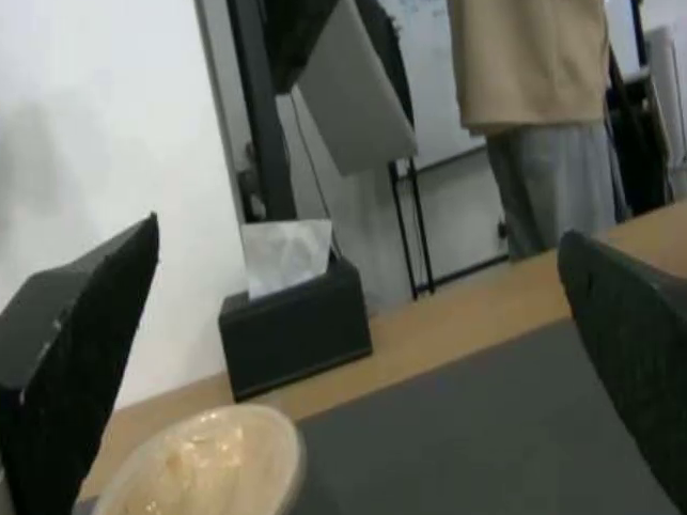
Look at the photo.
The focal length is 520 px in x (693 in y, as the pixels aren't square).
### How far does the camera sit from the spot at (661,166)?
roughly 207.0 centimeters

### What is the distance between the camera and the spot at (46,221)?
roughly 80.5 centimeters

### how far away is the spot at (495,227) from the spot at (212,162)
roughly 253.5 centimeters

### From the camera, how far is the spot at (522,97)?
roughly 129.5 centimeters

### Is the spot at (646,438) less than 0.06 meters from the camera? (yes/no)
no

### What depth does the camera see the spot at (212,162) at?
roughly 84.1 centimeters

